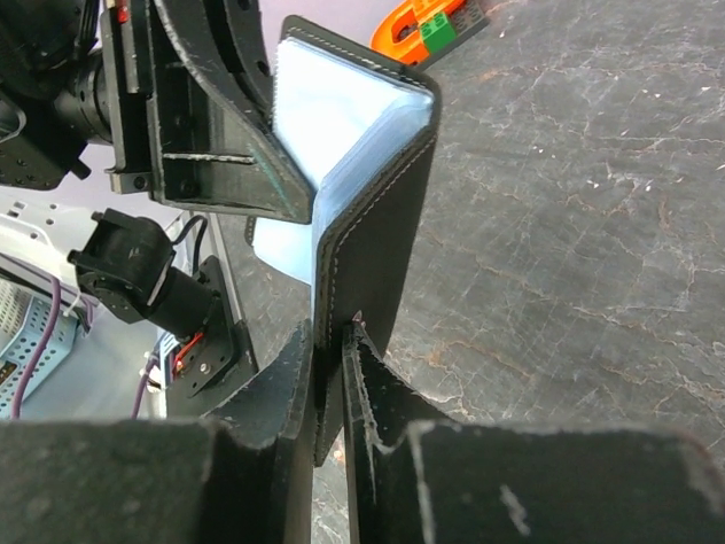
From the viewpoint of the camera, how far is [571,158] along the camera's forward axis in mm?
351

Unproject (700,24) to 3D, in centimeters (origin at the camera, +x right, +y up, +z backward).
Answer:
(22.6, 16.6, -34.5)

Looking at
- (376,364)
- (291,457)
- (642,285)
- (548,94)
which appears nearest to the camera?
(291,457)

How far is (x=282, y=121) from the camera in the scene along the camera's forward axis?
0.644ft

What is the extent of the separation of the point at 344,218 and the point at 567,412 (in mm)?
194

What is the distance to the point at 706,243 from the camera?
0.865 ft

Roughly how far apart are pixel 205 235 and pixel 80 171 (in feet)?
1.228

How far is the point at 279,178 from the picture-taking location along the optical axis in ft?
0.653

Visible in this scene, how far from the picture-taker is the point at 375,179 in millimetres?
133

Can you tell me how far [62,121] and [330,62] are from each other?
20.7cm

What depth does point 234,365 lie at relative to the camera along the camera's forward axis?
1.518ft

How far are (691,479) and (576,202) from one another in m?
0.322

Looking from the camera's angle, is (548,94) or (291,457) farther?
(548,94)

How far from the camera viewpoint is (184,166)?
0.227 metres

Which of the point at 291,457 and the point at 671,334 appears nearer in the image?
the point at 291,457

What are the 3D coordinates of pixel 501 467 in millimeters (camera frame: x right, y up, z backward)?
(9, -13, -33)

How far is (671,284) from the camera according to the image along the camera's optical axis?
0.863 ft

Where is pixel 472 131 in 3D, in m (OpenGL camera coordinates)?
(0.094, 0.122, -0.436)

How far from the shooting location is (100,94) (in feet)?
0.803

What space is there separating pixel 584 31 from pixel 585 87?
7.0 cm

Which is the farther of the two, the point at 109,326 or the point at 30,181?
the point at 109,326

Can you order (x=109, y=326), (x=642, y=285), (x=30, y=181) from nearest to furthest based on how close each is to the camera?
(x=642, y=285), (x=30, y=181), (x=109, y=326)

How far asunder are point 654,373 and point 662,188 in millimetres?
114
